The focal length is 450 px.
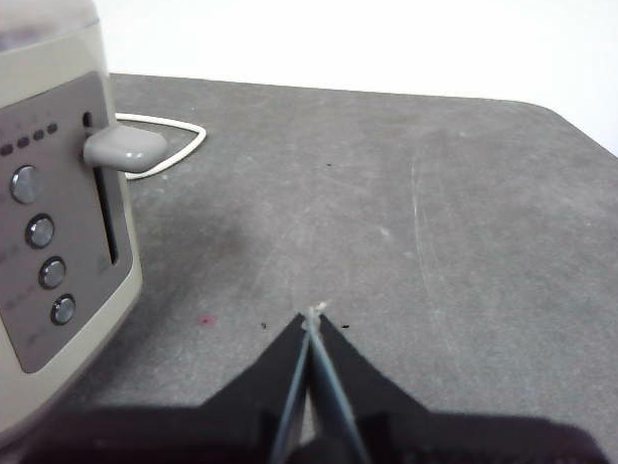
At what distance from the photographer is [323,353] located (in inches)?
4.04

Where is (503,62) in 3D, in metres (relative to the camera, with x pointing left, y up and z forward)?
(-0.302, 0.262, 0.702)

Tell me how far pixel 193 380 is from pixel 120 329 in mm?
61

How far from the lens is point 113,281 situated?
23.6cm

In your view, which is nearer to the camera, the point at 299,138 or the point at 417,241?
the point at 417,241

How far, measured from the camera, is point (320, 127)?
1.897 ft

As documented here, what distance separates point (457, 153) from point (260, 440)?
1.732 feet

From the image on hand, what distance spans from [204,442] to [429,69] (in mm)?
741

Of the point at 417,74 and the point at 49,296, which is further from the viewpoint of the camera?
the point at 417,74

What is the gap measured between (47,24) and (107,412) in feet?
0.54

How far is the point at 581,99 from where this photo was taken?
731 mm

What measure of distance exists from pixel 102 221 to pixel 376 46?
58.5 cm

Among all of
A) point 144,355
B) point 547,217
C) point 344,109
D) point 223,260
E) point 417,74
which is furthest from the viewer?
point 417,74

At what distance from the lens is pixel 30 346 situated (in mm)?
186

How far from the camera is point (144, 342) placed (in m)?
0.27

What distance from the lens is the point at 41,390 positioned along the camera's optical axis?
0.20 metres

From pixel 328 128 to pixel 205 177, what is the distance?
0.653 feet

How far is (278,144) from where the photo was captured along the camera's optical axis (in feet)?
1.71

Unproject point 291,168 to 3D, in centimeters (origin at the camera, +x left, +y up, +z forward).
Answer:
(1.8, 6.6, 47.5)

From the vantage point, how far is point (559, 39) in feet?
2.23

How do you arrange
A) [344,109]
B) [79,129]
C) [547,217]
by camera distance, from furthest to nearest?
[344,109], [547,217], [79,129]

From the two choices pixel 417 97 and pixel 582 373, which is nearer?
pixel 582 373

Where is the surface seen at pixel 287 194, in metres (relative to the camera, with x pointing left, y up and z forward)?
(0.020, 0.035, 0.427)
